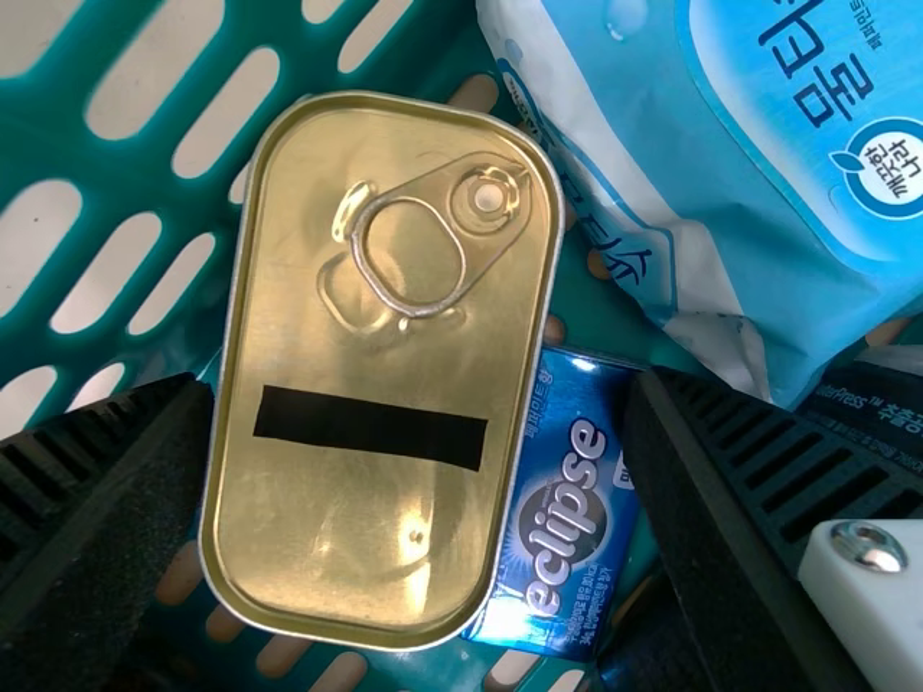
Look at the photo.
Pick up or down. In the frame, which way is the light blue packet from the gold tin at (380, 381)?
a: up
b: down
a: up
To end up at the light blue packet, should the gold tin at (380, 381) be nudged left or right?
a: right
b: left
a: right
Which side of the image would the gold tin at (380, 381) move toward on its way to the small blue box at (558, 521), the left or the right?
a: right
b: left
a: right
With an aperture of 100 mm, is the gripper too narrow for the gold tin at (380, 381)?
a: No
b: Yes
a: No
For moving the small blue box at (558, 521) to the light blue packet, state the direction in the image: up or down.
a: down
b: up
b: up
